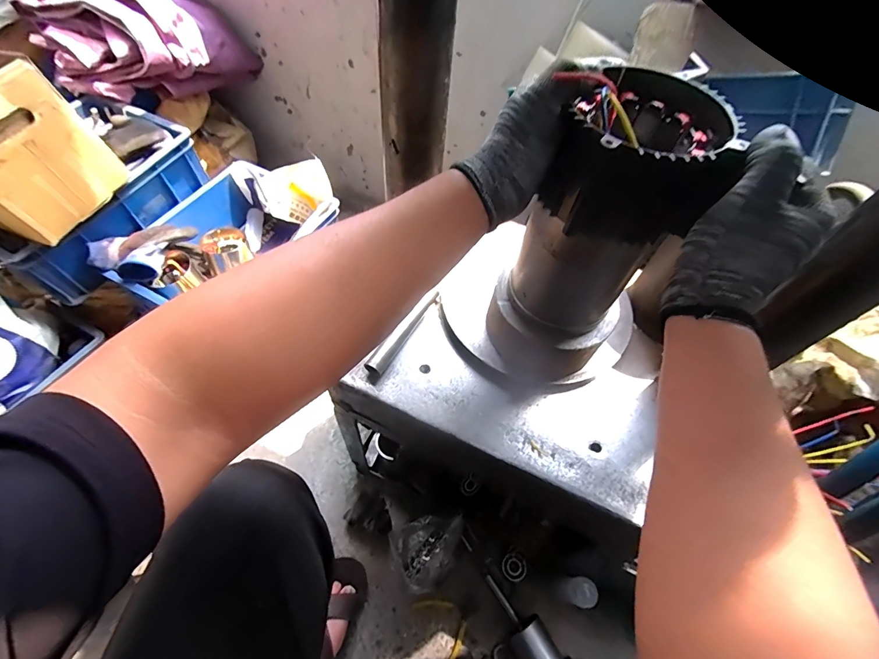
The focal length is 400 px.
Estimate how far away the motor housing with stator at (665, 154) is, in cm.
33.2
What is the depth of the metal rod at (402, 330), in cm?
53.7
